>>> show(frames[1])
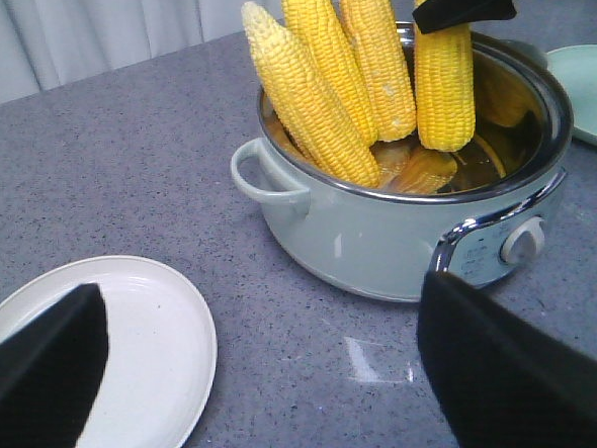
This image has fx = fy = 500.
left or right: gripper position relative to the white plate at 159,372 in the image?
right
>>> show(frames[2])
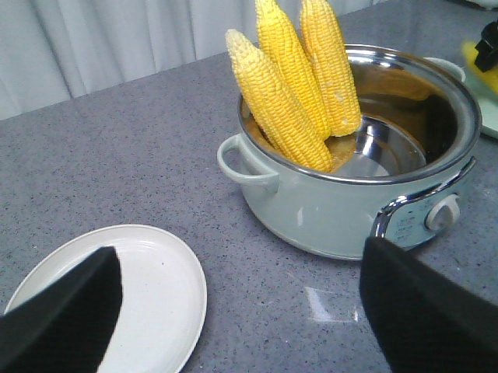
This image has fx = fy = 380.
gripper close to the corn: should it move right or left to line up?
right
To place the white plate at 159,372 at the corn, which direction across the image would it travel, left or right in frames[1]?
right
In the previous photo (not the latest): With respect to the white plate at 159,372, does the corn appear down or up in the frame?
up
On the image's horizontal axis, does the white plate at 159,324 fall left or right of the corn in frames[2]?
left
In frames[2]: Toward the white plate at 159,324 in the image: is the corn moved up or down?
down
